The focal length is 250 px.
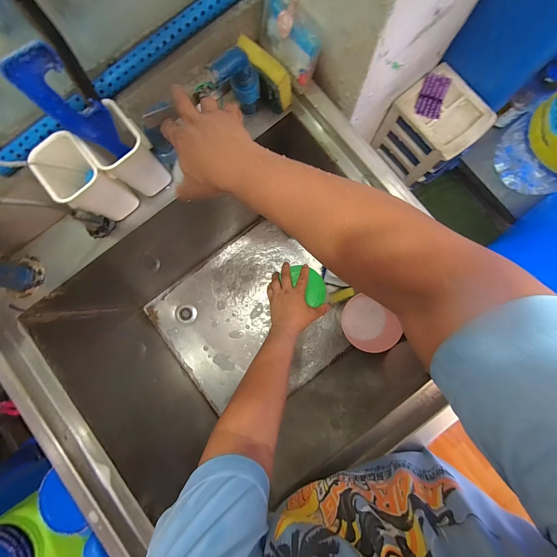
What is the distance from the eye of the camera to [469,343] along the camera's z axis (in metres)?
0.150

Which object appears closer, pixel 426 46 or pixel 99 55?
pixel 99 55

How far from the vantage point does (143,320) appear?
834 millimetres

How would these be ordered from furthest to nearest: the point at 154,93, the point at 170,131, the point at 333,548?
1. the point at 154,93
2. the point at 170,131
3. the point at 333,548

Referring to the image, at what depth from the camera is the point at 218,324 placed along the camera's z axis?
827mm

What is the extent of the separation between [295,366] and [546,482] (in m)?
0.720

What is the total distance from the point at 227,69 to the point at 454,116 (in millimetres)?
469

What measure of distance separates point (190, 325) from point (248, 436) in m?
0.575

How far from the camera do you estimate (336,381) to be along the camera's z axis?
32.72 inches

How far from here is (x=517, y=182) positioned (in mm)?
633

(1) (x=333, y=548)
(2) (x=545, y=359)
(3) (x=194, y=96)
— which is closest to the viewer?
(2) (x=545, y=359)

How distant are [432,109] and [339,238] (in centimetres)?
52.6

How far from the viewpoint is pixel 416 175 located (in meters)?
0.606

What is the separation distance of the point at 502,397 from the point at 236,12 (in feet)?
1.931

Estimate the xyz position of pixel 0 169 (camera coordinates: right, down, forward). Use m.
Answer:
(-0.418, -0.164, 0.374)

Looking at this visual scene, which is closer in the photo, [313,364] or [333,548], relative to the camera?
[333,548]

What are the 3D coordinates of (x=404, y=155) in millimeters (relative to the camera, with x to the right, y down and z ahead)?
(305, -297, 599)

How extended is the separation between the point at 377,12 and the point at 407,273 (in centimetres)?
32.5

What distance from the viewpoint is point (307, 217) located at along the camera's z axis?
21.9 cm

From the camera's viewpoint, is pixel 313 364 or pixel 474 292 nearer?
pixel 474 292

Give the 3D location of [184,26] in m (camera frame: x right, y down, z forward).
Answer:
(-0.145, -0.387, 0.380)

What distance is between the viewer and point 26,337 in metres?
0.451

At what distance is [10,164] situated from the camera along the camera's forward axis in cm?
33.9
